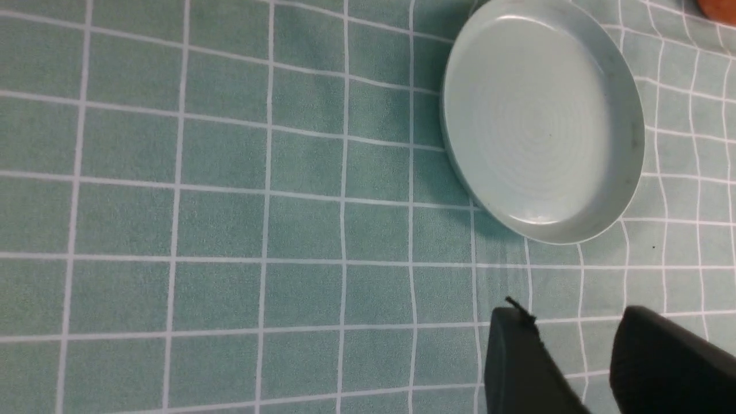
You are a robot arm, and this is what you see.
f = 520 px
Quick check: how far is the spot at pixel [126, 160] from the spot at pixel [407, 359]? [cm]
Around 20.8 centimeters, point to point.
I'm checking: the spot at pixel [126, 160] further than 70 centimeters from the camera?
no
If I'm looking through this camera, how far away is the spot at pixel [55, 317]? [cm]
Roughly 25.3 centimeters.
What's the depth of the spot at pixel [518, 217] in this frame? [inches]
15.0 inches, roughly.
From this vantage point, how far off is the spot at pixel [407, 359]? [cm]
The camera is 34.3 centimeters from the spot at pixel [407, 359].
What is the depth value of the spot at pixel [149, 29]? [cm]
The depth is 28.7 centimeters.
